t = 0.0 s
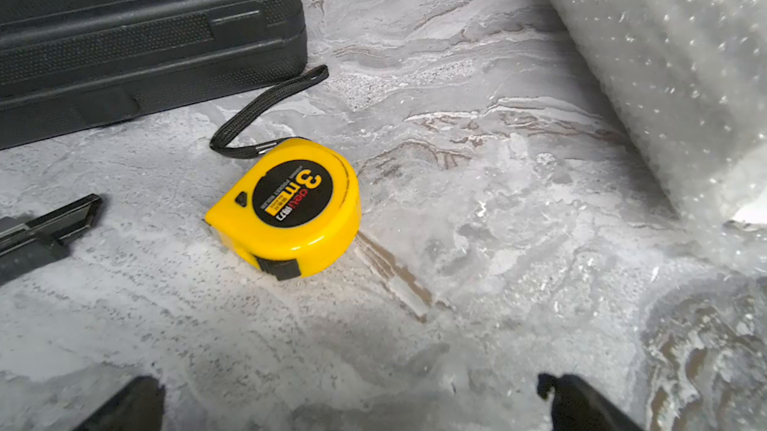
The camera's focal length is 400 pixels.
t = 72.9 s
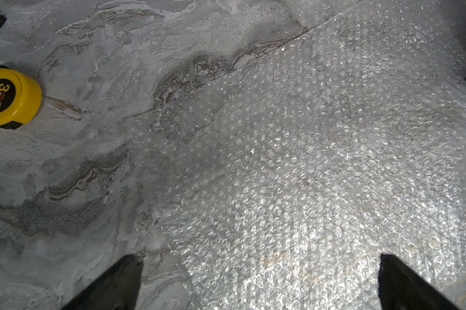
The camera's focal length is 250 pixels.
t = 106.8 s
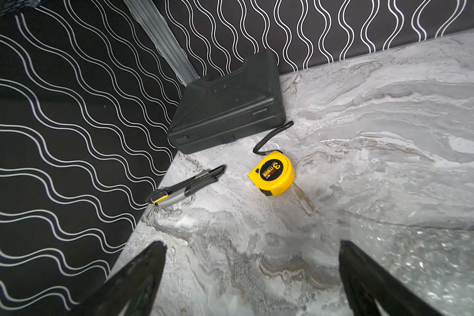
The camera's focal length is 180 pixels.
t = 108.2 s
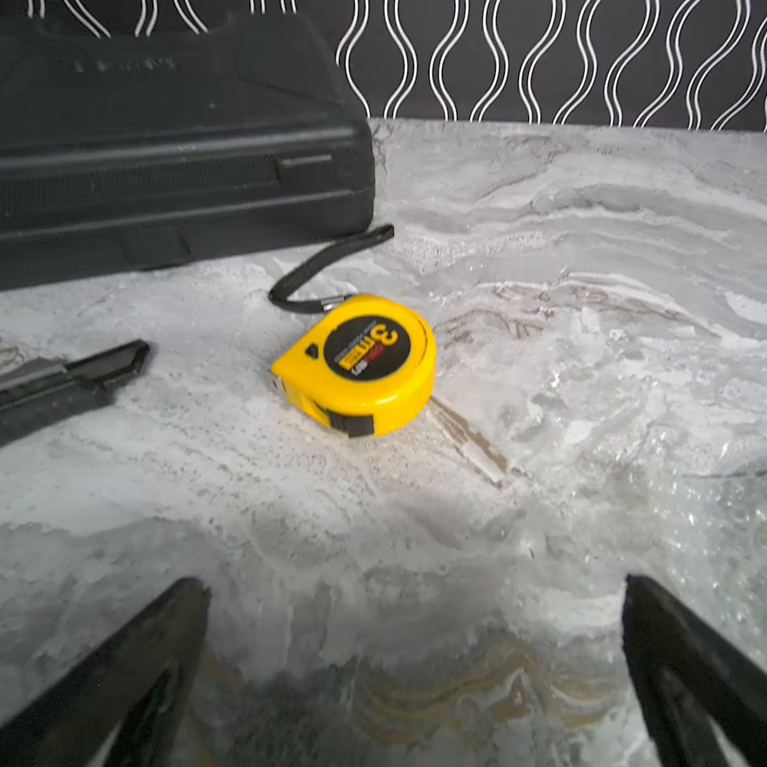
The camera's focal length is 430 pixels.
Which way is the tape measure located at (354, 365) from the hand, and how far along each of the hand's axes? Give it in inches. 1.0 in to the left, 0.5 in up, 3.4 in forward
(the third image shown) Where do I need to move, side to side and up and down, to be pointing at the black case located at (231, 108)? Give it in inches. 1.6 in to the left, 0.4 in up
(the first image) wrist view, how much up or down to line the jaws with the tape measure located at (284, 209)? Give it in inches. 0.2 in up
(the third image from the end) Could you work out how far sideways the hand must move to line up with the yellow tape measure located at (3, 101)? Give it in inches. 10.5 in to the left
